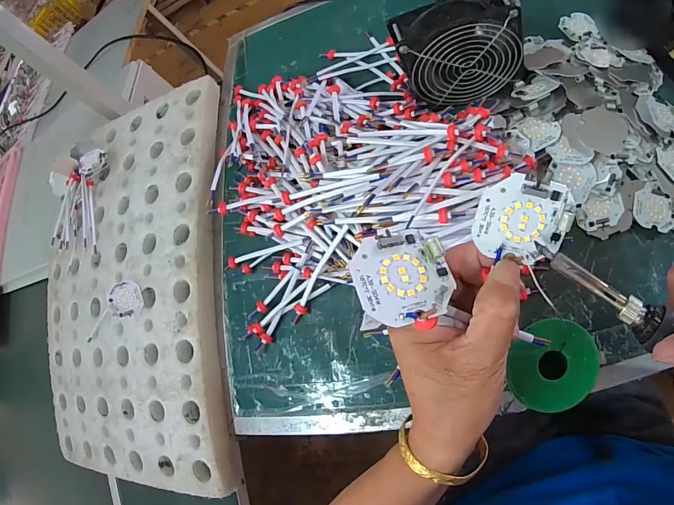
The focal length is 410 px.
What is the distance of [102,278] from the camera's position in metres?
0.506

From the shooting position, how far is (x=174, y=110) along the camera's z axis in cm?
54.0

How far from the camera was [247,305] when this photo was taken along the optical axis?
1.466ft

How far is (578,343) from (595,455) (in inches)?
7.04

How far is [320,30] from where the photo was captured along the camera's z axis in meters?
0.518

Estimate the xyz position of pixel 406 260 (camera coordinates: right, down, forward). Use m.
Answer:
(0.033, 0.004, 0.192)

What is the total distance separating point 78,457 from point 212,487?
0.949ft

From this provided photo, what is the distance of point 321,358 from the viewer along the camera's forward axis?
1.307 feet

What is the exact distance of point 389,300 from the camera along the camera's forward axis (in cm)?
18.0

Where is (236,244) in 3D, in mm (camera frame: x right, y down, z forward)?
(-118, -8, 466)

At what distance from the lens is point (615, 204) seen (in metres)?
0.302

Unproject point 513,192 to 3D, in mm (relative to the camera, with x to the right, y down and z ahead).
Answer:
(82, -27, 174)

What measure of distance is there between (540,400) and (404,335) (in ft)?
0.417

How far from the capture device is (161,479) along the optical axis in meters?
0.407

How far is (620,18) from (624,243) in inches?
10.85

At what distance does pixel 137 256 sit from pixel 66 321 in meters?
0.197

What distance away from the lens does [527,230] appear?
18.2cm
